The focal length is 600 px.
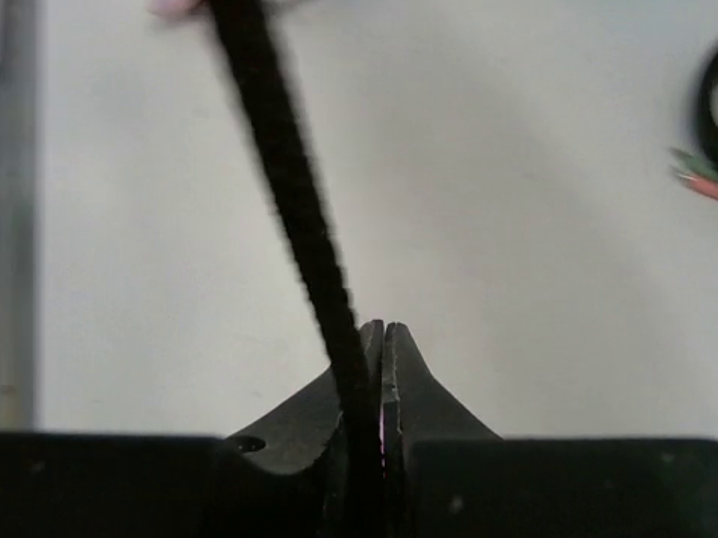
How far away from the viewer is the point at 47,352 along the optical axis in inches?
15.81

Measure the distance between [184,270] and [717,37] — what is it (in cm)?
44.3

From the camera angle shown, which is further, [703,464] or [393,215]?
[393,215]

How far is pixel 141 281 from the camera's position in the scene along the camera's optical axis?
41.8cm

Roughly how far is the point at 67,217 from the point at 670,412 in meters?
0.431

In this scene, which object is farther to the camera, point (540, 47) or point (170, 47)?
point (170, 47)

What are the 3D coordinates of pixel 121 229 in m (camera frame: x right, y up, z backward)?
(-0.171, 0.028, -0.444)

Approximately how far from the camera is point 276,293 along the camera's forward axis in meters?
0.394

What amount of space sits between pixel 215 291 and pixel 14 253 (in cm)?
16.7

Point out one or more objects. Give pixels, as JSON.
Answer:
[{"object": "cable", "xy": [265, 128]}]

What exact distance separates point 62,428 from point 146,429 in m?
0.054

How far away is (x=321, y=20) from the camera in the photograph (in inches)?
20.85

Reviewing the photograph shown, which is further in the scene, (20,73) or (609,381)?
(20,73)

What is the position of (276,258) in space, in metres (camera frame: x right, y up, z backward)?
(-0.055, 0.007, -0.408)

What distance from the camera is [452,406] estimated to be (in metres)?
0.091

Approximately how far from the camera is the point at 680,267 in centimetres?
35.2

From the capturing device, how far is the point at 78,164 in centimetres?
48.7

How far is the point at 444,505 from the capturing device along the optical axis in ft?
0.102
